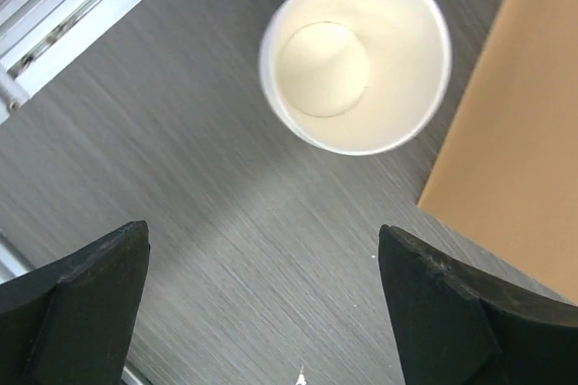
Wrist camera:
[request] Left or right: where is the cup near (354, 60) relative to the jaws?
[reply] right
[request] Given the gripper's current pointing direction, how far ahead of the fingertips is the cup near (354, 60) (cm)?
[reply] about 16.7 centimetres
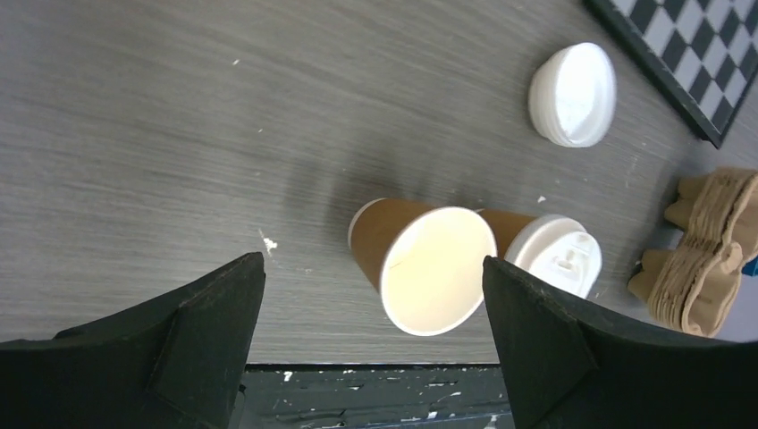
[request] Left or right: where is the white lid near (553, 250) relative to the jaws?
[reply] right
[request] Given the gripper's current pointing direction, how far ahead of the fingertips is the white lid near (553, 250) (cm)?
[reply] about 7.5 centimetres
